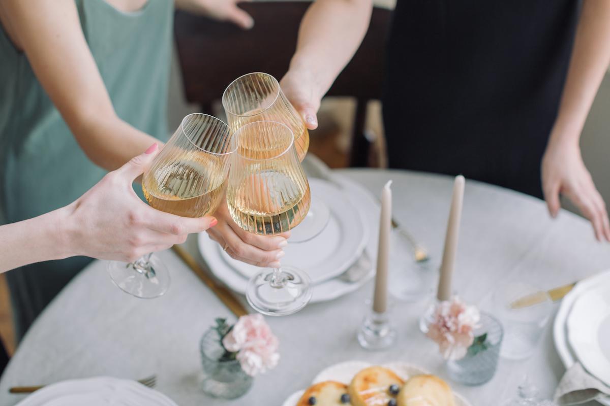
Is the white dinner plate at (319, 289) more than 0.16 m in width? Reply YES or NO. YES
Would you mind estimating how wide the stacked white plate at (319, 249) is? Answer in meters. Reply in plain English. It's about 0.257 m across.
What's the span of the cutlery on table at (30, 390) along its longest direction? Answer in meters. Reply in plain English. It's about 0.199 m long.
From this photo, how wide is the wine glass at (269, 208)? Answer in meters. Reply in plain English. I'd estimate 0.091 m.
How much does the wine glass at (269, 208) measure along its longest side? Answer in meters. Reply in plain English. 0.219 m end to end.
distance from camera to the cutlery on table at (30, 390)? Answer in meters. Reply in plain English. 1.186 m or so.
